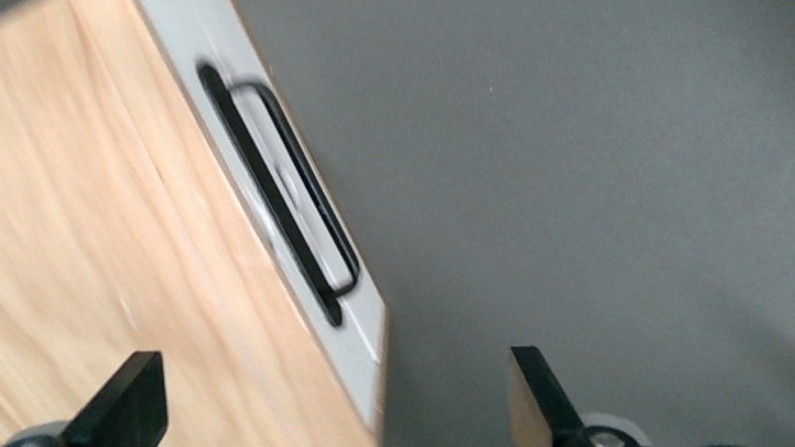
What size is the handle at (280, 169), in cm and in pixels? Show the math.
Actual size ≈ 16.8 cm
Endpoints: (234, 82), (346, 293)
Size in the image = √((346 - 234)² + (293 - 82)²) = 239 px
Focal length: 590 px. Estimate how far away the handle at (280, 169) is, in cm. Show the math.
Depth = focal length · actual size / size in the image = 590 · 16.8 / 239 = 41.5 cm
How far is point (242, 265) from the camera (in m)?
0.36
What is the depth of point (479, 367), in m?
0.61
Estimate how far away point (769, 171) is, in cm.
53.8
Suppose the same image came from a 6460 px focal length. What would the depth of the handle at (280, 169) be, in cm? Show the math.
Depth = focal length · actual size / size in the image = 6460 · 16.8 / 239 = 454.1 cm
